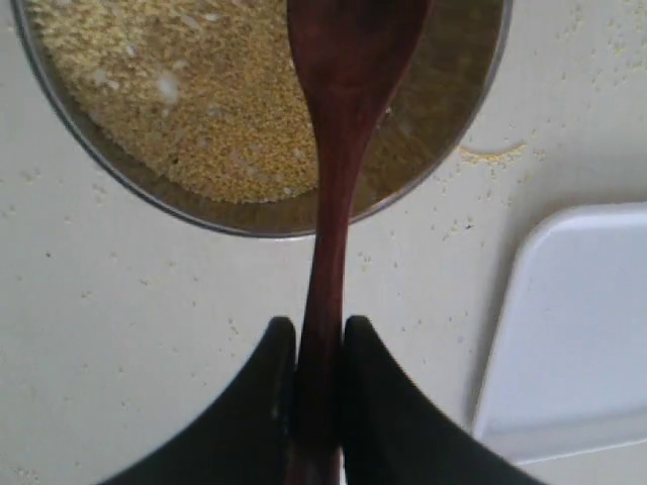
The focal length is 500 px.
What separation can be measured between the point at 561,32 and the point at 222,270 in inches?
7.74

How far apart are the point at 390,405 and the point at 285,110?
12.2 centimetres

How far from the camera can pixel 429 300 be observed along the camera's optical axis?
0.287 meters

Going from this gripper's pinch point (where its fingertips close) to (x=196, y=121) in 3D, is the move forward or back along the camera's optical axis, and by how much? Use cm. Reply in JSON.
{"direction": "forward", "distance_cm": 4.7}

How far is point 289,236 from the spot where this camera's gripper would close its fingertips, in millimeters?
60

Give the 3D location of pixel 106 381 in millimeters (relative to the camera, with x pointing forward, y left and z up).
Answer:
(258, 110, -81)

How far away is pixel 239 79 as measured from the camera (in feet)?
0.548

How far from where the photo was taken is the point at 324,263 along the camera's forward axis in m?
0.105

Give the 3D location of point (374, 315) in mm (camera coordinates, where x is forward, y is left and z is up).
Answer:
(282, -30, -52)

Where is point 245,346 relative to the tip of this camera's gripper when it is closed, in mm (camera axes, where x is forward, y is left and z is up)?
(149, 40, -34)

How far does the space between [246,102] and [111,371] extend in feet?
0.544

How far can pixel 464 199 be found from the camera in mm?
263

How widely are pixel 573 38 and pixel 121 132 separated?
0.681 ft

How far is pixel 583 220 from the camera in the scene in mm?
281

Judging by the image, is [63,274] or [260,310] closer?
[63,274]

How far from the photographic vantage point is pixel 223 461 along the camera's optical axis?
2.51 inches

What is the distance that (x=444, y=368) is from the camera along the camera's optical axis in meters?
0.313

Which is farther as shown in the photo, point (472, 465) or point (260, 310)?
point (260, 310)

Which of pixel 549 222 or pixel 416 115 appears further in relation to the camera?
pixel 549 222

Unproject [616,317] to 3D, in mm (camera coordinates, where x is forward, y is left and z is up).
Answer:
(329, -193, -62)

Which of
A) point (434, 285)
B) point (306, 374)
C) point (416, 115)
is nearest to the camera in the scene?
point (306, 374)

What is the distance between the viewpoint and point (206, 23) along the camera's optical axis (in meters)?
0.156

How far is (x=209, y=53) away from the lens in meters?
0.160

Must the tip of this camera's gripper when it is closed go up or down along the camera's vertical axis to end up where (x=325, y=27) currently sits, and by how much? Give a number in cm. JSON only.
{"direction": "up", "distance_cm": 7.8}

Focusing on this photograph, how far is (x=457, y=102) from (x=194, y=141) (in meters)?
0.090

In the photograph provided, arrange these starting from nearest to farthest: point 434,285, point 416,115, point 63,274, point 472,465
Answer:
point 472,465 < point 416,115 < point 63,274 < point 434,285

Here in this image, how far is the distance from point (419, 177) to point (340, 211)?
0.071 metres
